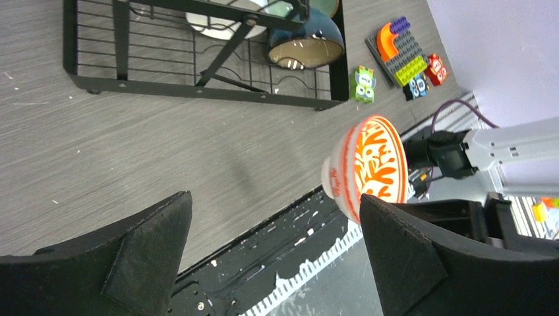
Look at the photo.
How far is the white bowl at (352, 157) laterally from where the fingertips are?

6 cm to the right, roughly.

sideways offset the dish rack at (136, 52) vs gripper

Roughly 21 cm to the left.

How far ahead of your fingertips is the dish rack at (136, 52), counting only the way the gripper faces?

Roughly 30 cm ahead of the tips.

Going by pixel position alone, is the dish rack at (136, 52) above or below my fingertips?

In the 2D image, the dish rack at (136, 52) is above the fingertips.

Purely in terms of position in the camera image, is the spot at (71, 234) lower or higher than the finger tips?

The spot at (71, 234) is lower in the camera image.

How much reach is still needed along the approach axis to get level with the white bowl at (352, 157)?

8 cm or so.

